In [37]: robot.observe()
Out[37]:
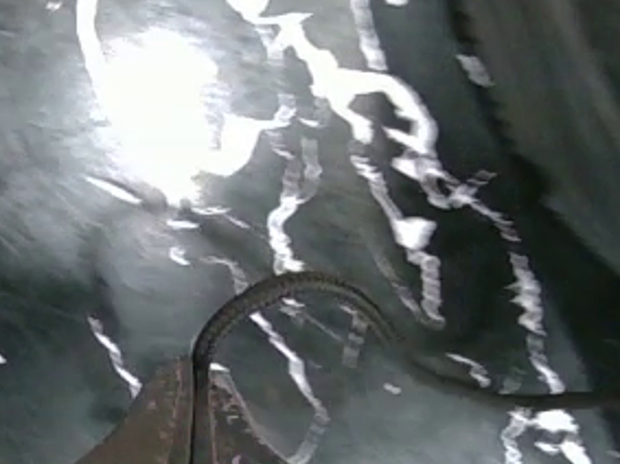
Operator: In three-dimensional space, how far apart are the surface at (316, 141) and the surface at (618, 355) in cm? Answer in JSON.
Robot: {"answer_cm": 10.9}
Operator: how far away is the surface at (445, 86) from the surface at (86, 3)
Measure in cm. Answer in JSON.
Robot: {"answer_cm": 8.3}
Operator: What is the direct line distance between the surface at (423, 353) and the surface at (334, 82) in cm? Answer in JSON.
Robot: {"answer_cm": 7.1}
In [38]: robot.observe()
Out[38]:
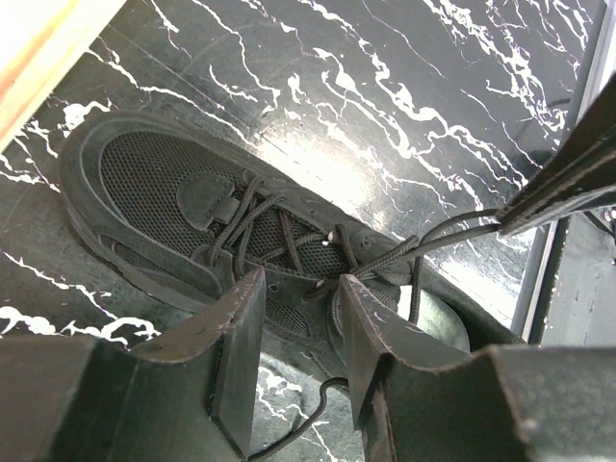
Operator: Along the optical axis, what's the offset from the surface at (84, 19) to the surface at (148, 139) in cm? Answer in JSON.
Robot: {"answer_cm": -3.1}
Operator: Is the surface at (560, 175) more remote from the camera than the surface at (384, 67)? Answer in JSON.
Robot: {"answer": false}
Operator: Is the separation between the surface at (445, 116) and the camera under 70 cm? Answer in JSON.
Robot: {"answer": true}
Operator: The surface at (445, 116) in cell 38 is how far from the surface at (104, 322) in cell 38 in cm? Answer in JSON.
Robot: {"answer_cm": 33.0}
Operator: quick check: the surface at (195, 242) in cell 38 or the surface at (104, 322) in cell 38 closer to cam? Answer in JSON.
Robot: {"answer": "surface at (195, 242) in cell 38"}
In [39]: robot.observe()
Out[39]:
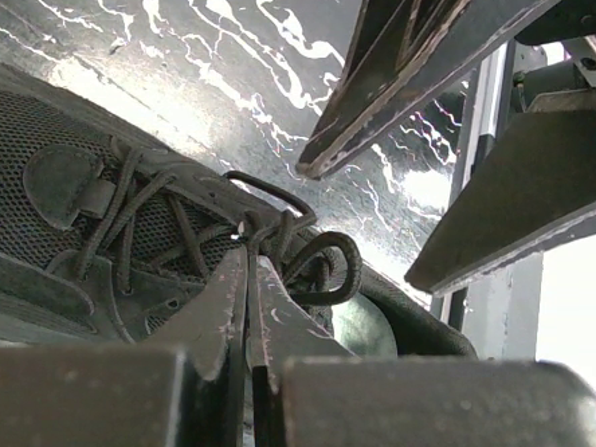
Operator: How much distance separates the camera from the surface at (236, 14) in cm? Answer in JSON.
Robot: {"answer_cm": 32.2}
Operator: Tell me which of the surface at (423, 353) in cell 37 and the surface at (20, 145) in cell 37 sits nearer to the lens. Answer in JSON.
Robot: {"answer": "surface at (20, 145) in cell 37"}
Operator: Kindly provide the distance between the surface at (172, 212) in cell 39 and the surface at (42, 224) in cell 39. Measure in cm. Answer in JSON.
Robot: {"answer_cm": 4.3}
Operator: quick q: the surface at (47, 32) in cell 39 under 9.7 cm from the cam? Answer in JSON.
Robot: {"answer": false}
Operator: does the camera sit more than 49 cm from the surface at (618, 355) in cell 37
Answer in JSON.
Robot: {"answer": false}
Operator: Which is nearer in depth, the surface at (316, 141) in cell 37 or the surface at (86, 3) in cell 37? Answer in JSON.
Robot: {"answer": "surface at (86, 3) in cell 37"}
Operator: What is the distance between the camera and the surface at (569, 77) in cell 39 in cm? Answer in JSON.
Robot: {"answer_cm": 51.1}
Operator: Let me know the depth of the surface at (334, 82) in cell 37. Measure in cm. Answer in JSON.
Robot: {"answer_cm": 19.0}
